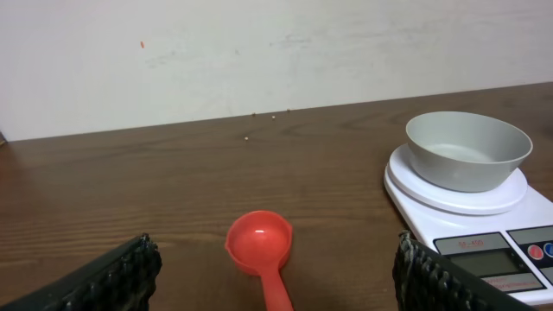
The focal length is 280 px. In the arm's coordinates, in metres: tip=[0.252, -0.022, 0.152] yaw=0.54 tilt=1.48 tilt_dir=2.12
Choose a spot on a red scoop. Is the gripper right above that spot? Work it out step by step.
Red scoop: pixel (257, 244)
Spot straight below the gripper: below the image
Error right in the image: about -0.036 m
Error up in the image: about 0.142 m
Image right, in the arm's axes = (cos(yaw), sin(yaw)) = (cos(0.54), sin(0.54)) = (0.858, 0.514)
Image up, in the arm's axes = (-sin(yaw), cos(yaw)) = (-0.514, 0.858)
Move = error right * image right + error up * image up = -0.036 * (0.858, 0.514) + 0.142 * (-0.514, 0.858) = (-0.104, 0.103) m
New position = tip + move = (0.252, -0.022) + (-0.104, 0.103) = (0.148, 0.081) m
Length of the move = sqrt((-0.104)^2 + 0.103^2) = 0.146 m
Lined up (within 0.02 m)? 0.146 >= 0.02, so no
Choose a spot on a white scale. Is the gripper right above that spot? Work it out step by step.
White scale: pixel (486, 228)
Spot straight below the gripper: below the image
Error right in the image: about 0.189 m
Error up in the image: about 0.131 m
Image right, in the arm's axes = (cos(yaw), sin(yaw)) = (cos(0.54), sin(0.54)) = (0.858, 0.514)
Image up, in the arm's axes = (-sin(yaw), cos(yaw)) = (-0.514, 0.858)
Move = error right * image right + error up * image up = 0.189 * (0.858, 0.514) + 0.131 * (-0.514, 0.858) = (0.095, 0.210) m
New position = tip + move = (0.252, -0.022) + (0.095, 0.210) = (0.347, 0.188) m
Length of the move = sqrt(0.095^2 + 0.210^2) = 0.230 m
Lined up (within 0.02 m)? 0.230 >= 0.02, so no
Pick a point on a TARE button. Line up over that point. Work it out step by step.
TARE button: pixel (534, 250)
Spot straight below the gripper: below the image
Error right in the image: about 0.217 m
Error up in the image: about 0.107 m
Image right, in the arm's axes = (cos(yaw), sin(yaw)) = (cos(0.54), sin(0.54)) = (0.858, 0.514)
Image up, in the arm's axes = (-sin(yaw), cos(yaw)) = (-0.514, 0.858)
Move = error right * image right + error up * image up = 0.217 * (0.858, 0.514) + 0.107 * (-0.514, 0.858) = (0.131, 0.203) m
New position = tip + move = (0.252, -0.022) + (0.131, 0.203) = (0.383, 0.181) m
Length of the move = sqrt(0.131^2 + 0.203^2) = 0.242 m
Lined up to begin with (within 0.02 m)? 0.242 >= 0.02, so no
